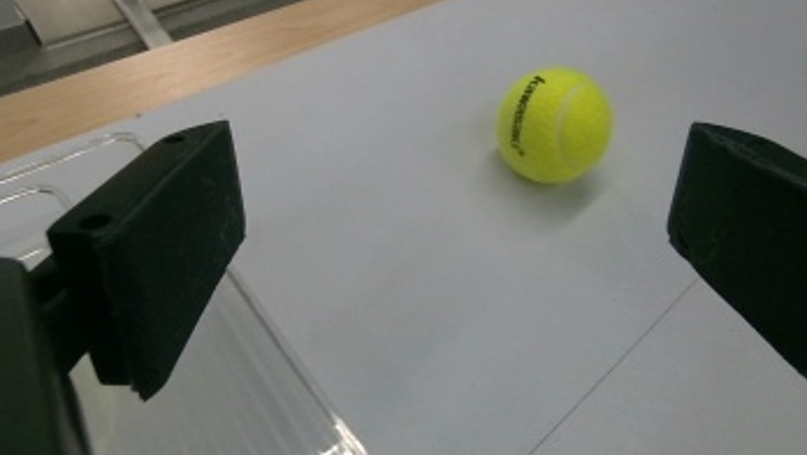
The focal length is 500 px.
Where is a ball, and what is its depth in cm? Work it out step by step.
Position in the image: (555, 126)
Opposite edges: (497, 125), (611, 125)
Apparent size = 611 - 497 = 114 px
Physical size ≈ 6.1 cm
Distance from the camera = focal length × physical size / apparent size = 500 × 6.1 / 114 = 26.8 cm
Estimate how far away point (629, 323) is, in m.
0.246
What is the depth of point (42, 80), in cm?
133.3
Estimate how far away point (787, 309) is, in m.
0.070
